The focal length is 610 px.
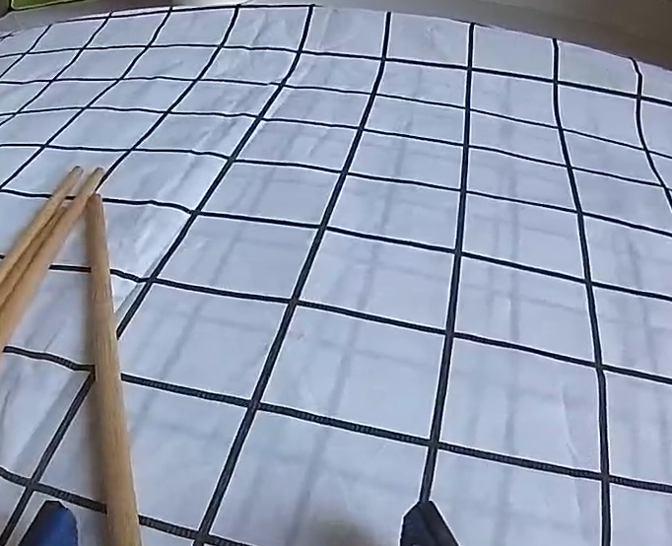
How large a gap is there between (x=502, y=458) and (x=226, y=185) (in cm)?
14.5

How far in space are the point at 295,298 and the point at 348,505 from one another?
7.0 cm

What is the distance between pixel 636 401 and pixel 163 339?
0.139m

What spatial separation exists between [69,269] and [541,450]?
0.516ft

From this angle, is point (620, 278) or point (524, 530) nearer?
point (524, 530)

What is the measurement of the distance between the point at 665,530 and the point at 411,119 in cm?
20.6

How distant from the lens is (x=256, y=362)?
0.164 metres

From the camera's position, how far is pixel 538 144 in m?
0.268

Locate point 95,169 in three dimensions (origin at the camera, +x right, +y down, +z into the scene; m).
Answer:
(-0.098, -0.046, 0.237)

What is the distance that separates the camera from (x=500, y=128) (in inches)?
10.92

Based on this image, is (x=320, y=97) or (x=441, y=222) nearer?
(x=441, y=222)

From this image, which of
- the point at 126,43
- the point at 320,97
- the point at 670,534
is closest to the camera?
the point at 670,534

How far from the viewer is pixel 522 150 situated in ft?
0.859

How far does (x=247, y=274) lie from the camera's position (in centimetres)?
19.1

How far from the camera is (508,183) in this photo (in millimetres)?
239

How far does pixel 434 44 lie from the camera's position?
1.042 ft

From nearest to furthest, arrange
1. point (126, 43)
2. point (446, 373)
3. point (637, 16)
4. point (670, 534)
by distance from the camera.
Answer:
point (670, 534) < point (446, 373) < point (126, 43) < point (637, 16)

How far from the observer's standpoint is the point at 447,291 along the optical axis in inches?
7.44

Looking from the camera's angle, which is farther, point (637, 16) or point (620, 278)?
point (637, 16)

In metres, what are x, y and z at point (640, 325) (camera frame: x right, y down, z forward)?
(0.101, 0.013, 0.181)

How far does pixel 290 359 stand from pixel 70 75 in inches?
10.23

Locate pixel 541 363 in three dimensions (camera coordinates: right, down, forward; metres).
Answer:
(0.060, 0.024, 0.168)

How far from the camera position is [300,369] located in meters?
0.162
